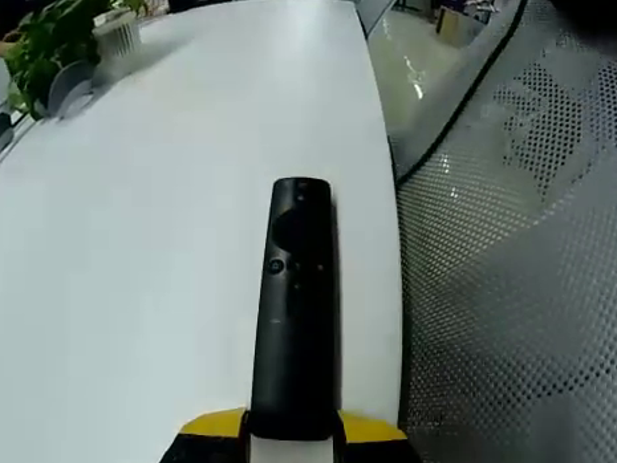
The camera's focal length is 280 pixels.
Along the viewing direction, how far away is the white table seen at (120, 263) (centimetres)?
=> 15.5
Checking: how far is pixel (134, 454) from my camera right now (centimetres)?
=> 8.8
What's the camera's distance to pixel (76, 364) (centimetres)?
=> 11.3
How far into the scene is pixel (153, 102), counting from the camera (centimetres)?
=> 28.5
Which lies at the greater depth: the slim black remote control seen at (293, 316) or pixel (189, 279)?
=> pixel (189, 279)
How far is the white table seen at (120, 263) from the slim black remote control seen at (293, 316) (centimetres)?
=> 12.6
Out of pixel (352, 421) and pixel (267, 263), which one is the farther away?
=> pixel (267, 263)
how far away is pixel (236, 238) from the camera in this shot
(in centimetres)
=> 16.6
